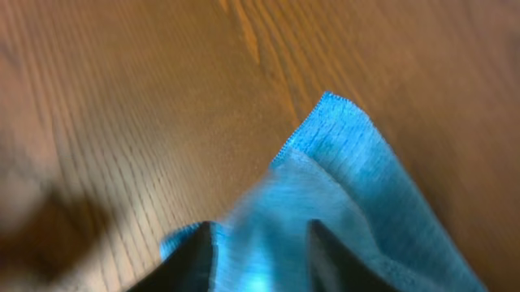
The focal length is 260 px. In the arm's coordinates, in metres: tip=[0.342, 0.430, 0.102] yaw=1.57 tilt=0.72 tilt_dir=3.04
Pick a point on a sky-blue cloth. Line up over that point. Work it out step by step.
Sky-blue cloth: pixel (336, 182)
Spot straight below the gripper: (245, 231)
Error right in the image ~ 0.075 m
Error up in the image ~ 0.039 m
Image right, in the arm's axes = (cos(yaw), sin(yaw)) = (cos(1.57), sin(1.57)) = (0.001, 1.000)
Image up, in the arm's axes = (-sin(yaw), cos(yaw)) = (-1.000, 0.001)
Move = error right * image right + error up * image up = 0.075 * (0.001, 1.000) + 0.039 * (-1.000, 0.001) = (-0.039, 0.075) m
Target = tip + move = (0.342, 0.430) + (-0.039, 0.075) = (0.303, 0.505) m
Length of the move = sqrt((-0.039)**2 + 0.075**2) = 0.085 m
Already lined up (within 0.02 m)? 0.085 >= 0.02, so no
